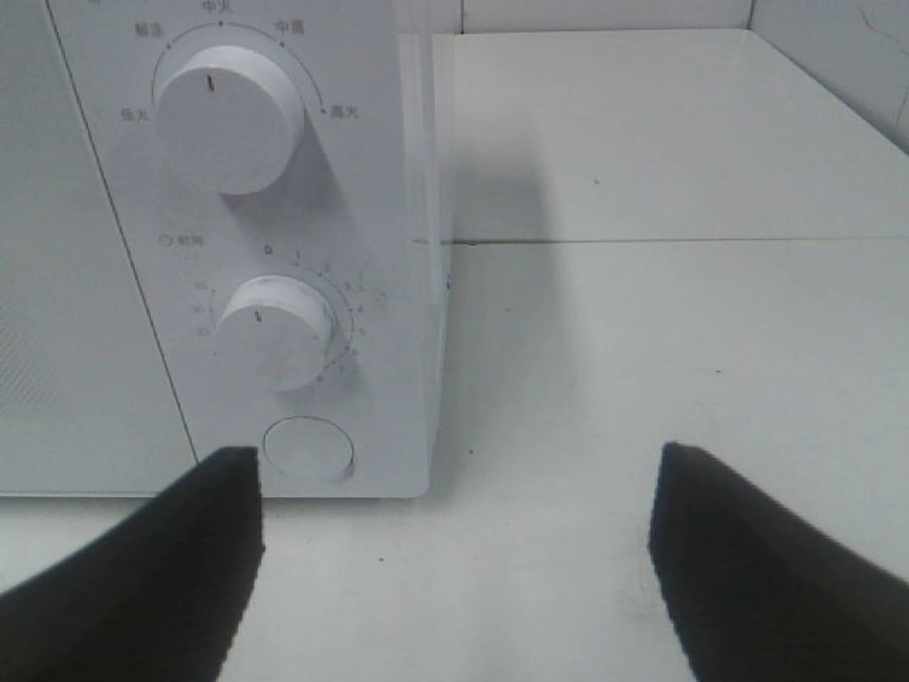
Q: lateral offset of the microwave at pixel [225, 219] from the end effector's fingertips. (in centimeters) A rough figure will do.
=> left 7 centimeters
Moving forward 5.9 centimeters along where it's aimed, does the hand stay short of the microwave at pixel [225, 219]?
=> yes
